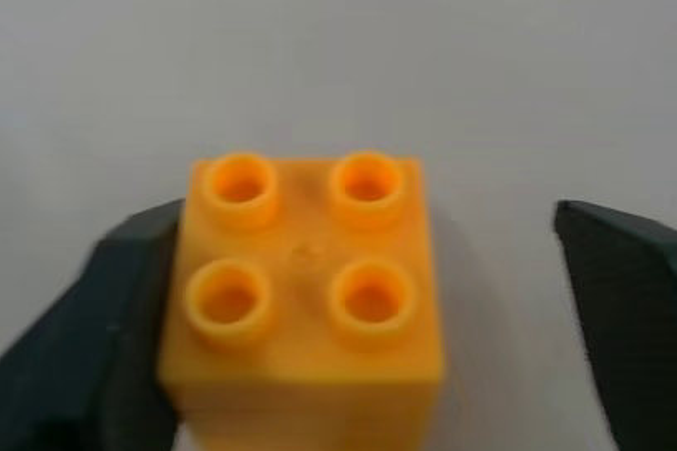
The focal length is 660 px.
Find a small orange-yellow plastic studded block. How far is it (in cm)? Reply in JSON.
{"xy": [302, 365], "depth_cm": 7.5}
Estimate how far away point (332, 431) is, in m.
0.086
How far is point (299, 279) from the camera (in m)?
0.082
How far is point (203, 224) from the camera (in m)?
0.087
